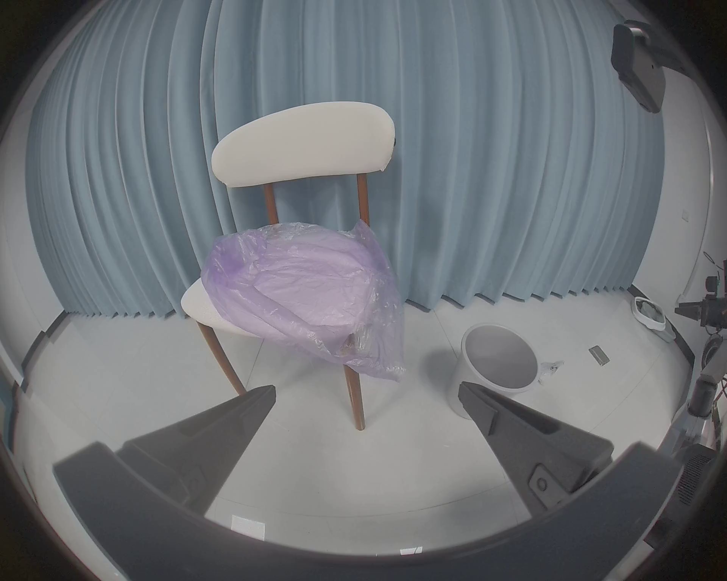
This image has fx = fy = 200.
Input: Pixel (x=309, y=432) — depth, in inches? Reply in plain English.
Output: From where the picture was taken, pixel (x=309, y=432) is about 19.5 inches away.
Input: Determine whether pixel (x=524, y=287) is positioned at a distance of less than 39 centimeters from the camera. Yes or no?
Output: no
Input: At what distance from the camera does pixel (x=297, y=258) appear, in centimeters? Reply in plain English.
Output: The estimated depth of pixel (x=297, y=258) from the camera is 41.2 centimeters.
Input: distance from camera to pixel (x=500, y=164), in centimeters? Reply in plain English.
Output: Seen from the camera, pixel (x=500, y=164) lies at a depth of 52.7 centimeters.
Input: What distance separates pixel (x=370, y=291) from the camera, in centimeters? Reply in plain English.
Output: The camera sees pixel (x=370, y=291) at a depth of 32.0 centimeters.
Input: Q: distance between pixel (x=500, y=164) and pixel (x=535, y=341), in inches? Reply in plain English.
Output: Measured point to point, pixel (x=500, y=164) and pixel (x=535, y=341) are 30.3 inches apart.
